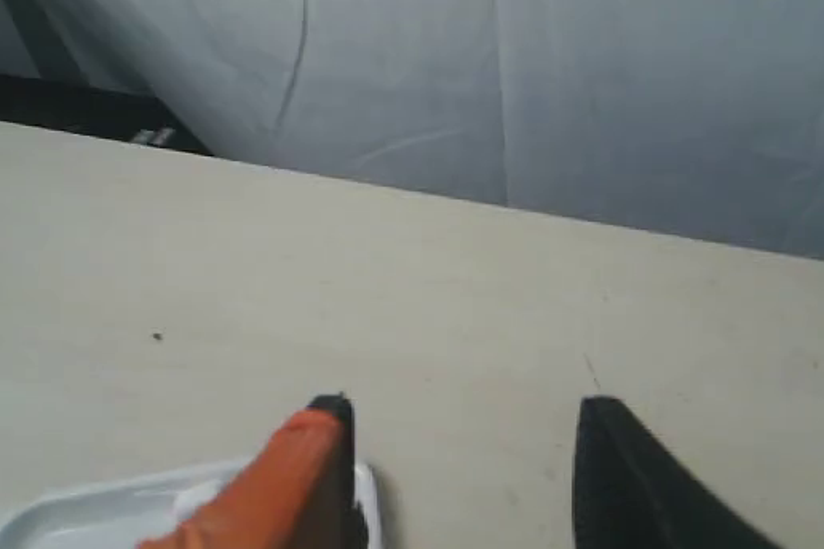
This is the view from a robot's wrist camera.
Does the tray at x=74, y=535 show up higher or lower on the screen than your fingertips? Lower
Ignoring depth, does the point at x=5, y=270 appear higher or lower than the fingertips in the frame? Higher
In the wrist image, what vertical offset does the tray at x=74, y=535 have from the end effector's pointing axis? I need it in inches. Down 8in
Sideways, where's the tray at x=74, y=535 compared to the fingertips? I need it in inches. Left 8in
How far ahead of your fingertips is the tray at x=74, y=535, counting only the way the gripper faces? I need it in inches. 9in
